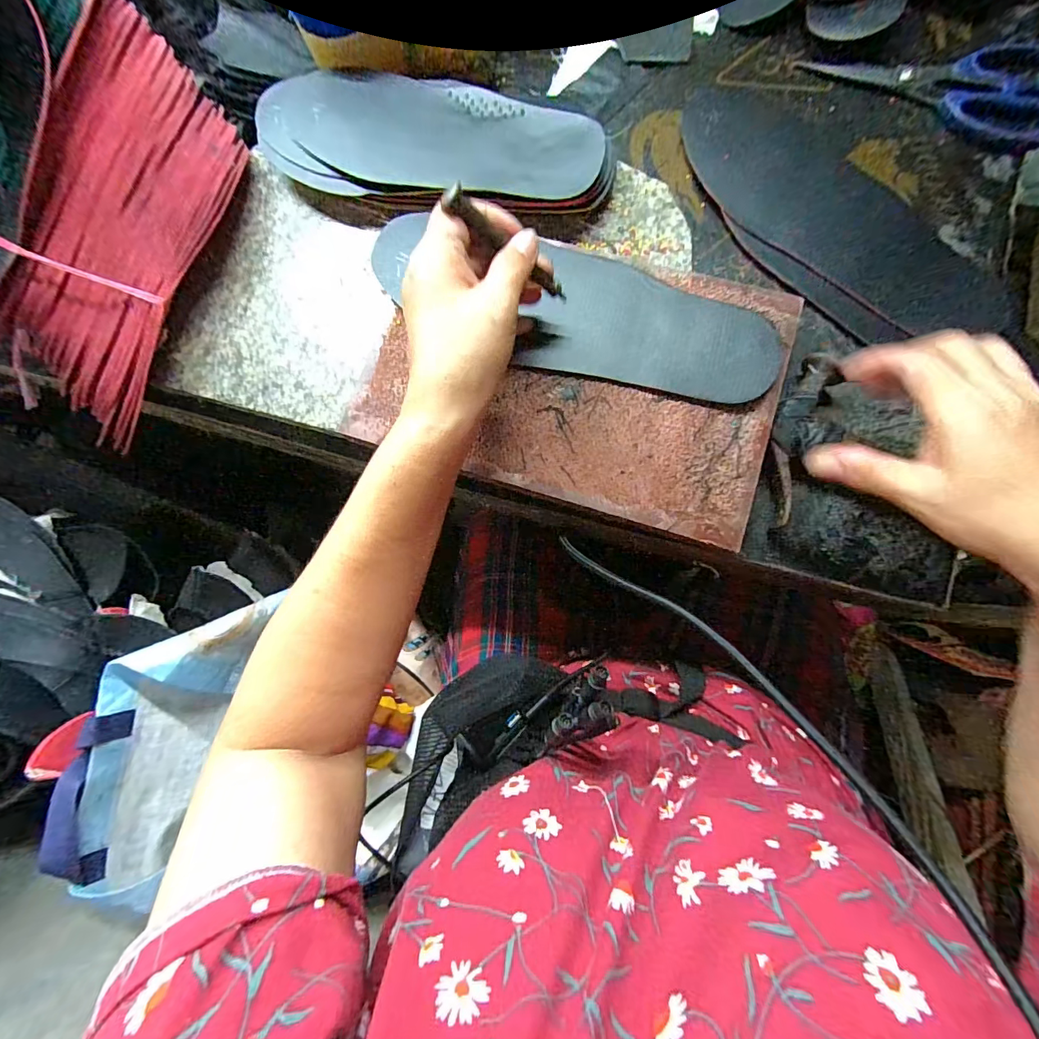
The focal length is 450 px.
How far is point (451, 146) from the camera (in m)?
0.321
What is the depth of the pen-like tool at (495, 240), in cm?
25.7
